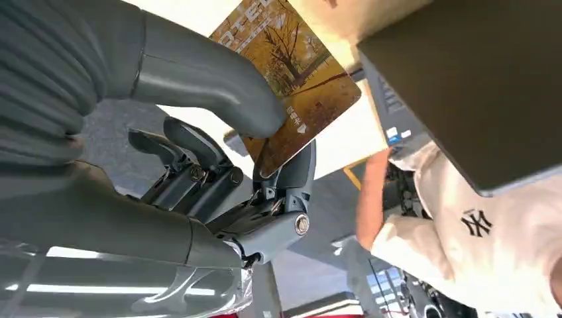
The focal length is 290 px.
Between the surface at 411,19 and the surface at 418,66, the one that lies farther from the camera is the surface at 411,19.
Straight-line distance, the surface at 418,66 to the surface at 411,19: 97 millimetres.
Going straight from the surface at 482,78 to the surface at 461,42 covers 62 millimetres.
In the real scene, the surface at 521,101 and the surface at 484,132 are separated by 33 millimetres, point to point.
From where the picture was taken, the surface at 521,101 is about 186 millimetres away.
The surface at 484,132 has a depth from the camera of 184 millimetres.
Of the surface at 372,38 and the surface at 482,78, the one with the larger depth is the surface at 372,38.
The z-distance from the camera to the surface at 461,42 is 258 millimetres.
